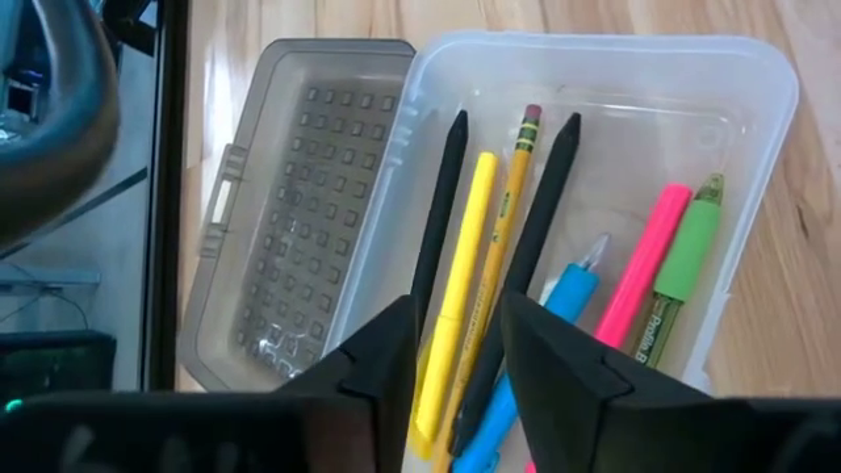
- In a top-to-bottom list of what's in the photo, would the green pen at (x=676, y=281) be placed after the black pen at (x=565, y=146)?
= yes
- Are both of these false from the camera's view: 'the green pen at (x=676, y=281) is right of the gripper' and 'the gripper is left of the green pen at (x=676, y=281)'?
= no
